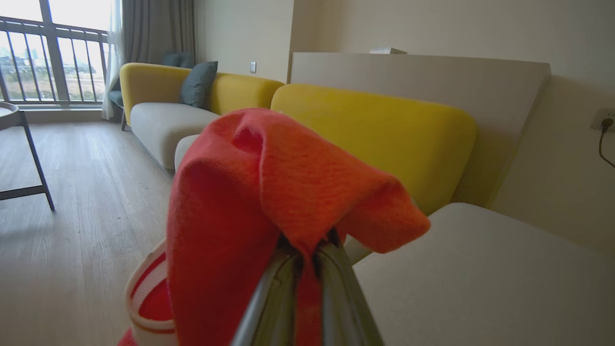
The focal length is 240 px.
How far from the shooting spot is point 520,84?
3.136 ft

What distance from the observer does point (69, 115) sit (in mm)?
2454

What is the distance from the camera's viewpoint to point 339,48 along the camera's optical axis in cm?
192.5

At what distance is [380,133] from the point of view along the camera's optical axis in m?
1.00

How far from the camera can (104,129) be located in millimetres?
2316

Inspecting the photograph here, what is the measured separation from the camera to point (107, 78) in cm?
270.2

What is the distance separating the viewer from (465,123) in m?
0.85

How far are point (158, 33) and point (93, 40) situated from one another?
0.69m

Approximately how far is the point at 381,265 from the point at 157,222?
1022 mm

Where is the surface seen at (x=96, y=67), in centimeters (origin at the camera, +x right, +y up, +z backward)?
(-243.2, 122.1, -267.0)

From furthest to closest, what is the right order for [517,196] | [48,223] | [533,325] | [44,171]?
[44,171] → [517,196] → [48,223] → [533,325]

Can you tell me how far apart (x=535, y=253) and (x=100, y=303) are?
1134 millimetres

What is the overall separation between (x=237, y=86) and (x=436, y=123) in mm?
1428

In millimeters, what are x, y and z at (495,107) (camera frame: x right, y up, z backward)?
(823, 286, -1022)

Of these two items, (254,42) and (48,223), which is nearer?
(48,223)

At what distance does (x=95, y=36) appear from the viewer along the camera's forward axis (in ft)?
8.43

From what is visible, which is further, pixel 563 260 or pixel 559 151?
pixel 559 151

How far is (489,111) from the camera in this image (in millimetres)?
1040

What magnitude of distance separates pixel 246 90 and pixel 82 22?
7.864 feet

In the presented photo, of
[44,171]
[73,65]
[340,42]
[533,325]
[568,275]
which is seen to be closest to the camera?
[533,325]

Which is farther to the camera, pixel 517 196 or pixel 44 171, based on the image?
pixel 44 171

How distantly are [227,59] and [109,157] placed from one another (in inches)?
58.17

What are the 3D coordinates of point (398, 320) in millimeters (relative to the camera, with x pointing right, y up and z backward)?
(125, -202, -323)
